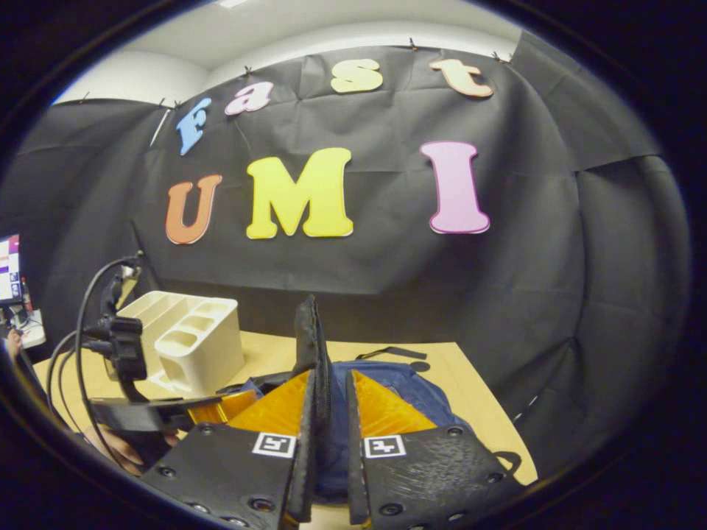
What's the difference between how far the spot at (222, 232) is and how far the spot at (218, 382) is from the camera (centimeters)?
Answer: roughly 34.3 cm
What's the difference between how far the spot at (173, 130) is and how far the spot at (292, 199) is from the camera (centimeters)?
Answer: roughly 11.1 cm
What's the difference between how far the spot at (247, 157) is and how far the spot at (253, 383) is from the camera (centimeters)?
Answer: roughly 30.9 cm
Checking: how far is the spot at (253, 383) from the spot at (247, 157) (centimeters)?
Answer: roughly 79.4 cm
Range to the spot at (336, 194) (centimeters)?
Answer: roughly 64.9 cm
